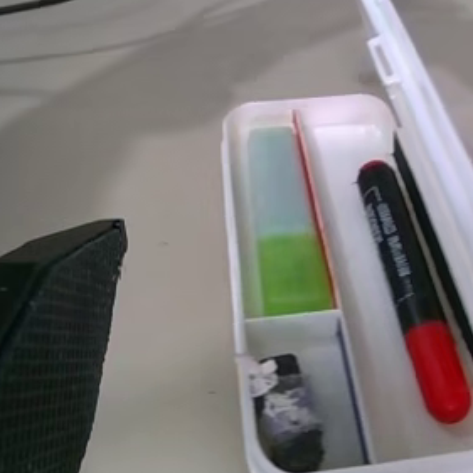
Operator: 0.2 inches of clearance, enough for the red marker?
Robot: No.
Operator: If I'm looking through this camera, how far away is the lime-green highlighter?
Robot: 10.2 inches.
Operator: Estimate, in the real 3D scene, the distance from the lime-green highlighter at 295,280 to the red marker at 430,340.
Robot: 2.3 inches.
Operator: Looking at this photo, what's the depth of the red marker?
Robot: 9.1 inches.
